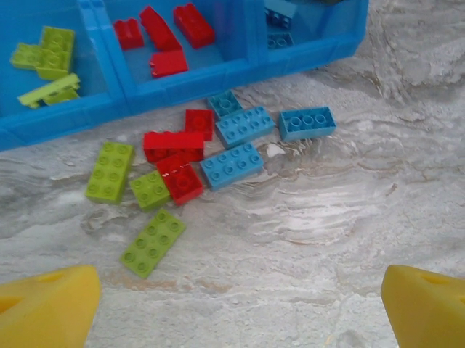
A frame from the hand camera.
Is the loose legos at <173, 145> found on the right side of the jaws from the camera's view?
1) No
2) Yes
1)

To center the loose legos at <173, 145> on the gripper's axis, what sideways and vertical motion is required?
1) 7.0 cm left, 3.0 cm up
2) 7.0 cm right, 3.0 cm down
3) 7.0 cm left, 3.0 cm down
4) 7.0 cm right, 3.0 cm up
3)

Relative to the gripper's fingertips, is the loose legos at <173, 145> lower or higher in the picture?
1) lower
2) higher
2)

